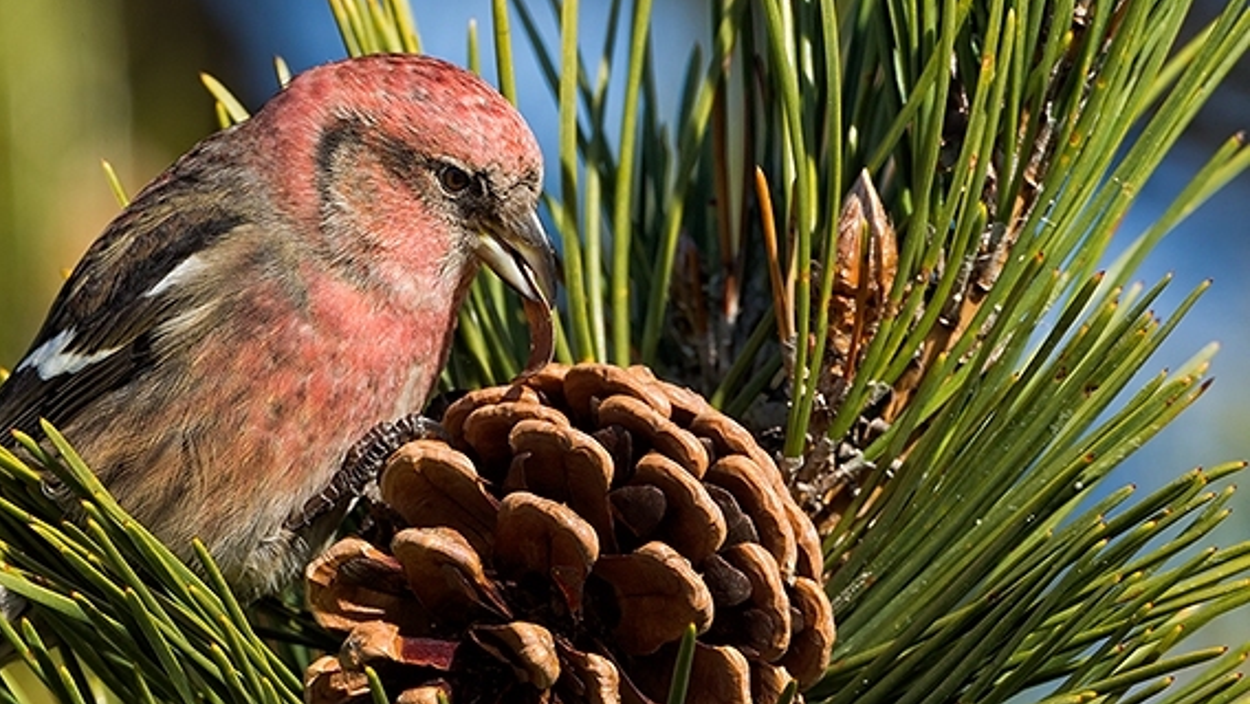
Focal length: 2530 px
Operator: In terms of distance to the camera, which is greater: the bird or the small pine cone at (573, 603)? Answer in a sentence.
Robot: Of the bird and the small pine cone at (573, 603), the camera is farther from the bird.
